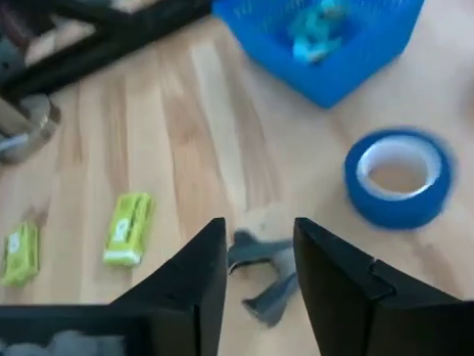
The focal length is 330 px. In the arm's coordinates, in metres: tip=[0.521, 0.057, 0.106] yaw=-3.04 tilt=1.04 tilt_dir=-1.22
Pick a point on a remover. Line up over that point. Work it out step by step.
Remover: pixel (273, 301)
Spot straight below the gripper: (328, 315)
Error right in the picture ≈ -0.028 m
Error up in the picture ≈ 0.008 m
Picture right, in the arm's axes = (cos(yaw), sin(yaw)) = (cos(-3.04), sin(-3.04)) = (-0.995, -0.101)
Picture up, in the arm's axes = (-sin(yaw), cos(yaw)) = (0.101, -0.995)
Move = error right · picture right + error up · picture up = -0.028 · (-0.995, -0.101) + 0.008 · (0.101, -0.995) = (0.029, -0.005) m
Goal = tip + move = (0.521, 0.057) + (0.029, -0.005) = (0.550, 0.052) m
Length of the move = √(0.029² + (-0.005)²) = 0.029 m
Lined up already (within 0.02 m)? 0.029 ≥ 0.02, so no
